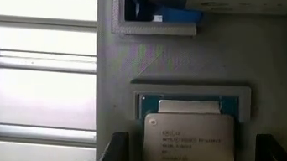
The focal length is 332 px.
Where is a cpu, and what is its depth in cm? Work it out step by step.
Location: (189, 136)
Endpoints: (136, 146), (246, 146)
Apparent size = 246 - 136 = 110 px
Real size: about 5.5 cm
Depth = focal length * real size / apparent size = 332 * 5.5 / 110 = 16.6 cm
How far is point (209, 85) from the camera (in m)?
0.164
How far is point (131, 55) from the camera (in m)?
0.166
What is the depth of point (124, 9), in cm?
12.7
